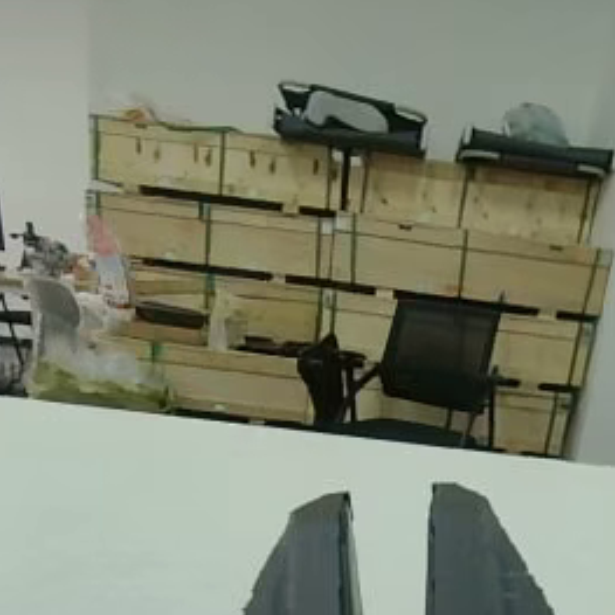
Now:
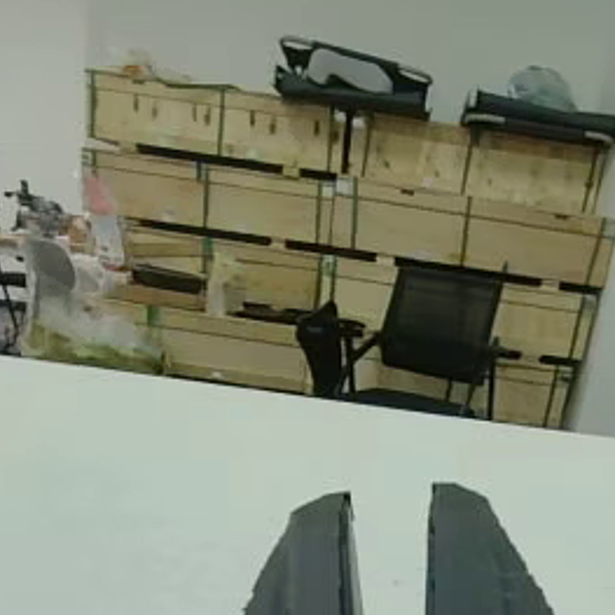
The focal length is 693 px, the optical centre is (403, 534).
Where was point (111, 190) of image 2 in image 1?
[114, 230]
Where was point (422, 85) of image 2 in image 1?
[417, 124]
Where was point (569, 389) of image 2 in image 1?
[569, 415]
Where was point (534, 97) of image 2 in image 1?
[527, 133]
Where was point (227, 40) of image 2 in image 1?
[227, 84]
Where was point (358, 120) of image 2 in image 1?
[356, 159]
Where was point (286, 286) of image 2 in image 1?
[287, 320]
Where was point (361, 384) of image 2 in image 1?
[362, 414]
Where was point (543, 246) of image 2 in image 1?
[540, 277]
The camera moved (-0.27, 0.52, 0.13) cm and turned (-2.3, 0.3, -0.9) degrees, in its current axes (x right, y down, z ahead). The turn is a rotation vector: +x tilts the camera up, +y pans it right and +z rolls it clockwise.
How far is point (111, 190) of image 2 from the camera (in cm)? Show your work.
Match in image 1: (114, 230)
Lens distortion: small
Without the rotation = (114, 230) rotated by (2.3, -0.3, 0.9) degrees = (109, 191)
Parallax in x = 109 - 111 = -2 px, too small to triangulate
Depth: about 273.8 cm
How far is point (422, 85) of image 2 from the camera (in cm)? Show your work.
Match in image 1: (417, 124)
Lens distortion: small
Without the rotation = (417, 124) rotated by (2.3, -0.3, 0.9) degrees = (420, 86)
Parallax in x = 420 - 422 = -2 px, too small to triangulate
Depth: about 241.7 cm
